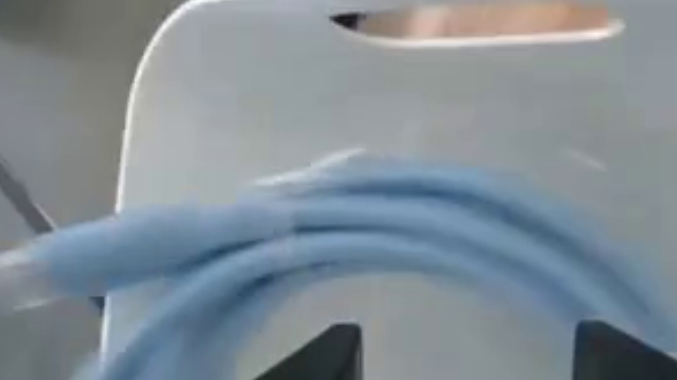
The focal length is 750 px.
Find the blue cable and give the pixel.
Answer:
[337,237]

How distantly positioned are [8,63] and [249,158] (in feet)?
8.404

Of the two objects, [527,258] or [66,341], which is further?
[66,341]

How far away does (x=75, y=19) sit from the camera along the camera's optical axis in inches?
86.42

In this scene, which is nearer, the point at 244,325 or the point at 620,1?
the point at 620,1

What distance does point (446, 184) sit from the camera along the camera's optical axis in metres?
0.142

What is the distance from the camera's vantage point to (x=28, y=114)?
2352 mm

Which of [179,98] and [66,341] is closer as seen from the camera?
[179,98]

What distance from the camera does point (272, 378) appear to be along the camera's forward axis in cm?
8.5

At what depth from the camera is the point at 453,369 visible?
0.186 meters

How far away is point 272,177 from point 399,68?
0.121 ft

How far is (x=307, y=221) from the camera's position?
6.02 inches

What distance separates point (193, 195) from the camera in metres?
0.169

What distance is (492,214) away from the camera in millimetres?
139

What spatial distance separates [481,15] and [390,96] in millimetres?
62

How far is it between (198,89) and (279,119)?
0.019 metres

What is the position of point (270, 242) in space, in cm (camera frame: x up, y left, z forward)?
(-1.1, 1.4, 15.5)

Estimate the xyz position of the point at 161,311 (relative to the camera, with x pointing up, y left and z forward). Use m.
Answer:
(-0.025, 0.037, 0.158)
